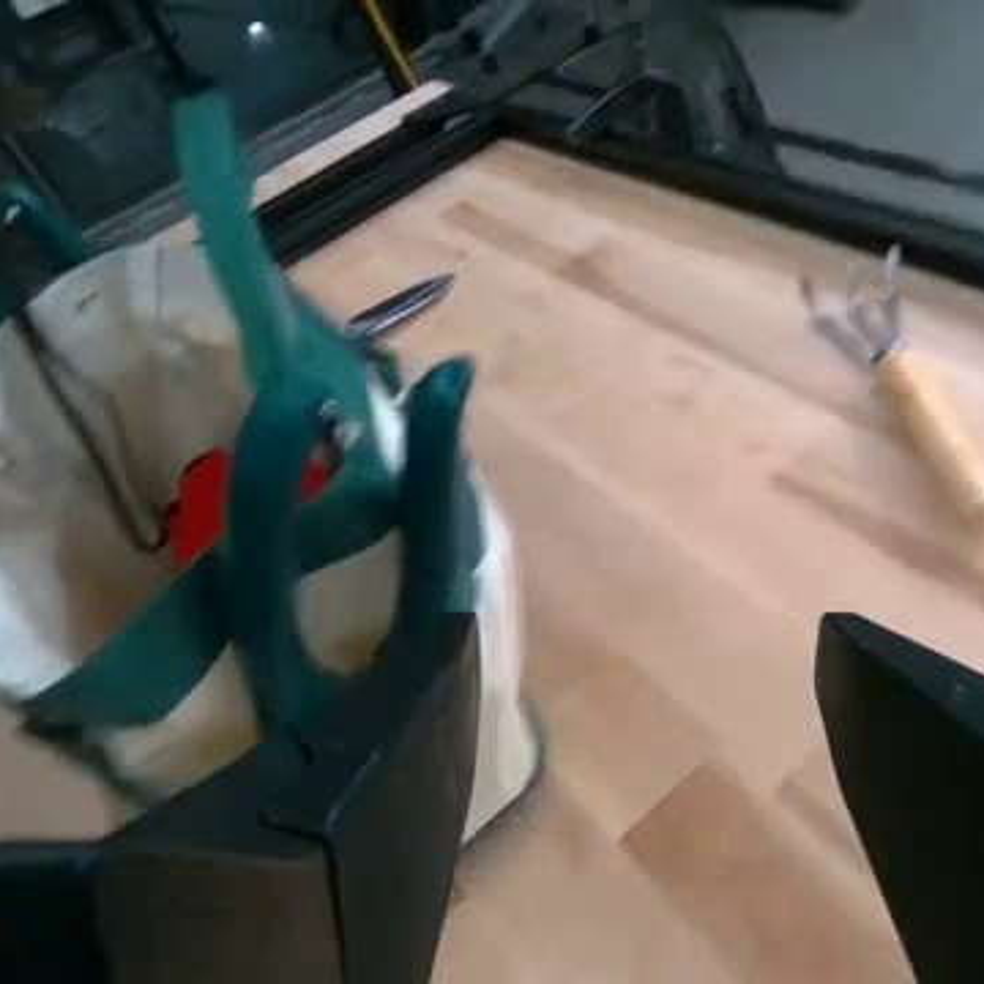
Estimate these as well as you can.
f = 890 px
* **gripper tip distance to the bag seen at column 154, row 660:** 4.4 in
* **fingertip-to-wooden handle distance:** 8.7 in
